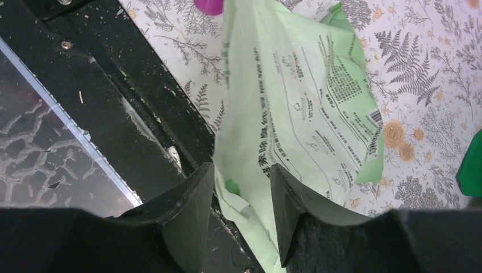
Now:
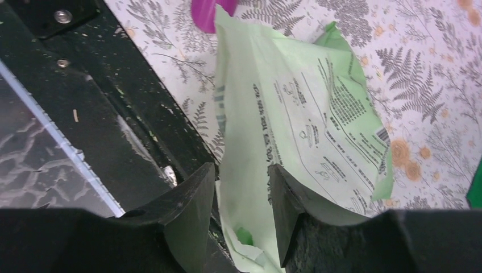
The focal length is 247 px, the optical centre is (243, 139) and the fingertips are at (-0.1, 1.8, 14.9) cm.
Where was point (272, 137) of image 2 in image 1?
[268, 103]
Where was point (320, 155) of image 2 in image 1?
[312, 128]
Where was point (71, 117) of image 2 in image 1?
[76, 99]
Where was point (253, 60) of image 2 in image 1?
[255, 28]
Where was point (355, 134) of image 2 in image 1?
[349, 113]
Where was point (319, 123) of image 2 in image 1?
[314, 98]
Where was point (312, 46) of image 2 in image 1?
[315, 23]
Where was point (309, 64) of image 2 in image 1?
[310, 40]
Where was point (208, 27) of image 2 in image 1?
[209, 8]
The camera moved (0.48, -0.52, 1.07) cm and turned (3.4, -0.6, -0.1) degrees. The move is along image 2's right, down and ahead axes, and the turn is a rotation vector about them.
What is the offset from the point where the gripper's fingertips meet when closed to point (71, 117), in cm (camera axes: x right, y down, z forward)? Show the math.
Same point in image 1: (76, 99)
Lens distortion: small, but the parallax is too slight for a reliable depth
Depth ≈ 26.5 cm
Right of the camera ≈ -18.7 cm
Down from the camera ≈ -2.4 cm
Offset = (right, down, depth) - fingertips = (-18.7, -2.4, 26.5) - (-0.1, 1.8, 14.9) = (-18.6, -4.2, 11.6) cm
Between the fingers? no
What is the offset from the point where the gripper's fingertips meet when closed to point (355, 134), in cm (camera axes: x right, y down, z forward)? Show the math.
Same point in image 1: (349, 113)
Lens distortion: small
With the camera's turn undone = (349, 113) rotated by (-3.4, 0.6, 0.1) degrees = (352, 128)
Parallax in y = 128 - 134 = -6 px, too small to triangulate
Depth ≈ 28.4 cm
Right of the camera = (x - centre x) * depth / focal length = (355 - 243) * 28.4 / 247 = 12.9 cm
Down from the camera = (y - centre y) * depth / focal length = (134 - 139) * 28.4 / 247 = -0.6 cm
Offset = (right, down, depth) - fingertips = (12.9, -0.6, 28.4) - (-0.1, 1.8, 14.9) = (13.0, -2.4, 13.5) cm
Between the fingers? no
